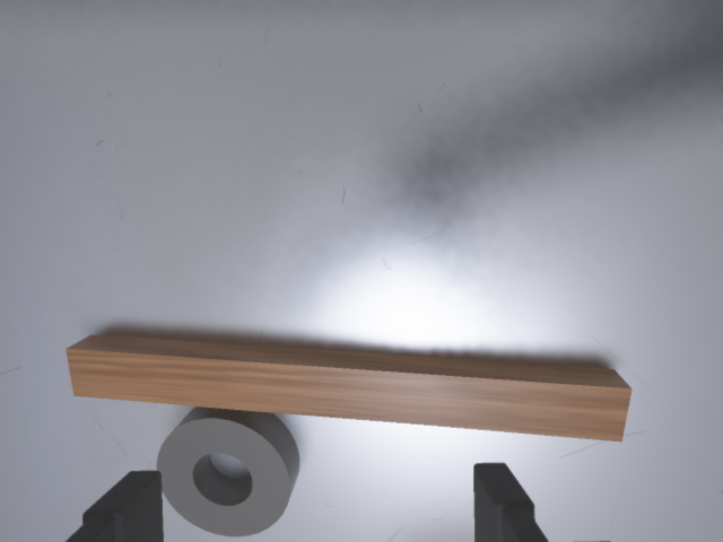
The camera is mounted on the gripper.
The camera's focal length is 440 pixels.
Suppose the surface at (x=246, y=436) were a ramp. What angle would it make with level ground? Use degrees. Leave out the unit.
0
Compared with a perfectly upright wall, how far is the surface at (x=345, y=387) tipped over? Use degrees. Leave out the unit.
90
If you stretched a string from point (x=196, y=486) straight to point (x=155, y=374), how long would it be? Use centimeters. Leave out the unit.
6
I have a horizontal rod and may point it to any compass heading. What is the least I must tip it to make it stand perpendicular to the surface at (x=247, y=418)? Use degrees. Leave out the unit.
0
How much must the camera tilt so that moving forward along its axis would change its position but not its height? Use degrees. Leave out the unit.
74
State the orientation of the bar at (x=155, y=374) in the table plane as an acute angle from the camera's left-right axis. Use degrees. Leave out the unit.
1
